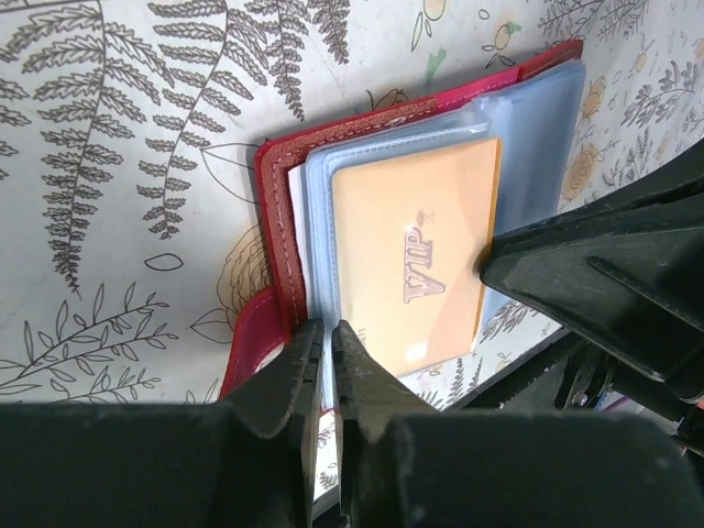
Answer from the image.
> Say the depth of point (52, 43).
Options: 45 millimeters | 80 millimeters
80 millimeters
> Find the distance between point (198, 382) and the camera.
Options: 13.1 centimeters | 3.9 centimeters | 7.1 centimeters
13.1 centimeters
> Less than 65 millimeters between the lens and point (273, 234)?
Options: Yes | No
No
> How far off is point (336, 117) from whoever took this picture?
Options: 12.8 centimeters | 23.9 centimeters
12.8 centimeters
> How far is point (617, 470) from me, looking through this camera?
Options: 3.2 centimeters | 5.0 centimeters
3.2 centimeters
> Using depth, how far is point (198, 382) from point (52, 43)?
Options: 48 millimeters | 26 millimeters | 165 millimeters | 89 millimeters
89 millimeters
